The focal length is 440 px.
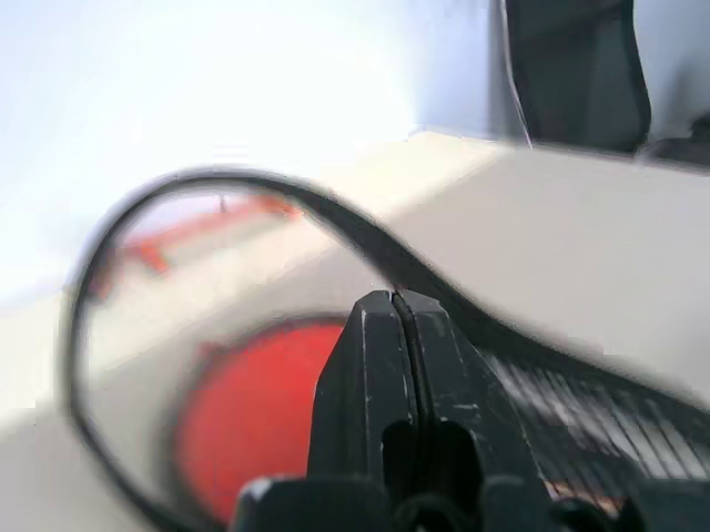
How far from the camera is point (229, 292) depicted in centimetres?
44.1

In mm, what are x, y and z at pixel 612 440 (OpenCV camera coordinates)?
(89, 60, 149)

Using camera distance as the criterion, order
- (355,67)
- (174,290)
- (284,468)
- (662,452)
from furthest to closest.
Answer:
(355,67) → (174,290) → (284,468) → (662,452)

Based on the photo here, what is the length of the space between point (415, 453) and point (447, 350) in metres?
0.017

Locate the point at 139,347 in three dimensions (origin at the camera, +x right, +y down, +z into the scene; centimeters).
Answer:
(-19.3, 7.1, 38.8)

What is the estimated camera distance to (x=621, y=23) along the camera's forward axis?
0.948 m

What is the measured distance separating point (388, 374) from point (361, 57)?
74.5 centimetres

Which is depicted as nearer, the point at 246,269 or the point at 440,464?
the point at 440,464

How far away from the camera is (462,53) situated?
0.852m

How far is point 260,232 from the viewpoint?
0.527m

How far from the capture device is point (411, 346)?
0.236ft

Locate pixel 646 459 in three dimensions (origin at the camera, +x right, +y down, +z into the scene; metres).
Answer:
(0.099, 0.065, 0.147)

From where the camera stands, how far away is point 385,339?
0.072 m

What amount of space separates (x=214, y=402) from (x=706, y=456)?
235mm

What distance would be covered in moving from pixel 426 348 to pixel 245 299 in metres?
0.377

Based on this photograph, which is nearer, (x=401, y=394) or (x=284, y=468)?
(x=401, y=394)

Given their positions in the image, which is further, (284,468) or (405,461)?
(284,468)

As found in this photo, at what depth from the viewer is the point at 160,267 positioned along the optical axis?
1.593 ft

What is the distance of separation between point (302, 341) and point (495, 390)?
22.6 cm

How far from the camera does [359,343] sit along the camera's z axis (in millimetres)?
72

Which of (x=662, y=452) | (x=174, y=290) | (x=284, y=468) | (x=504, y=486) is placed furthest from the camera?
(x=174, y=290)

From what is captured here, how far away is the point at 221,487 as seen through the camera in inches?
8.56
